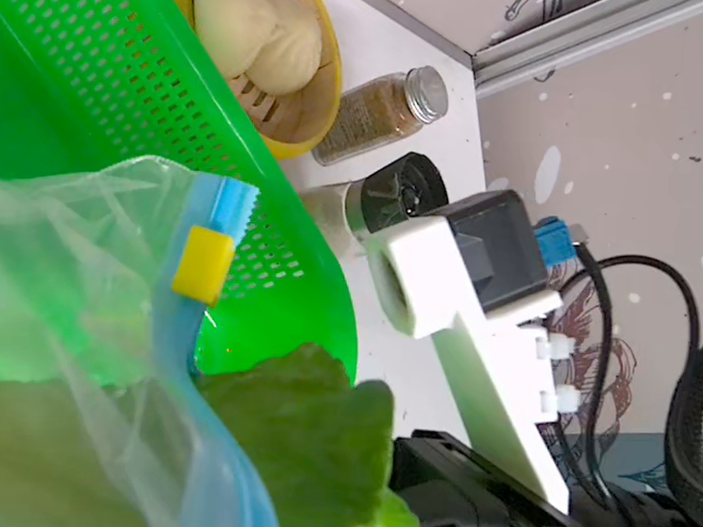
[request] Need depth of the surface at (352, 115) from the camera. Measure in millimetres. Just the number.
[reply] 587
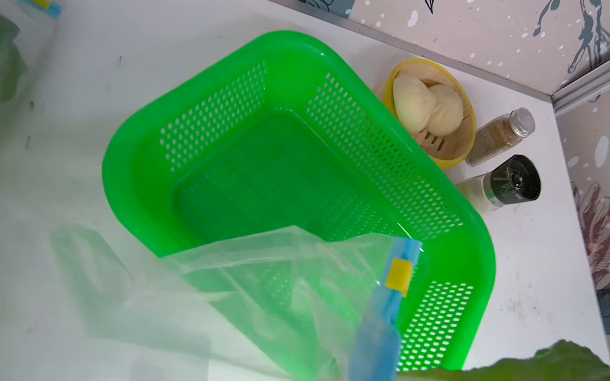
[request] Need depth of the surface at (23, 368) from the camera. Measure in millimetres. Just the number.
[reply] 313
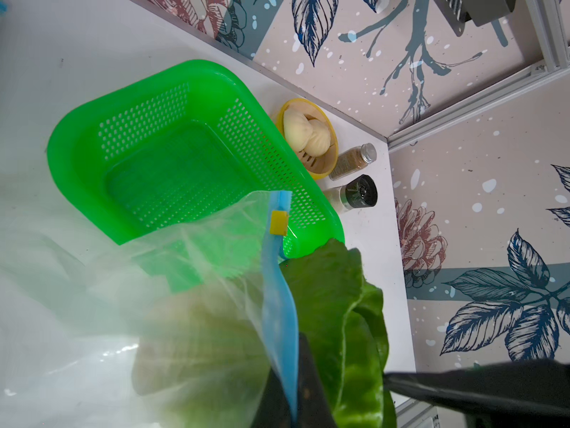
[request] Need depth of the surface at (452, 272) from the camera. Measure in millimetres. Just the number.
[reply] 689
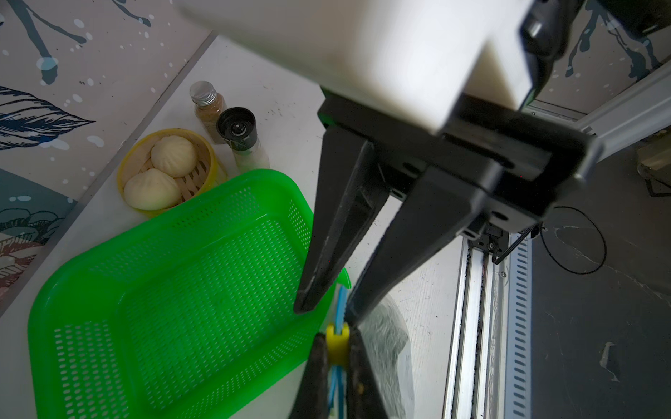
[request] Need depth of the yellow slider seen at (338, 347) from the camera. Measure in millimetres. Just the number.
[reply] 86
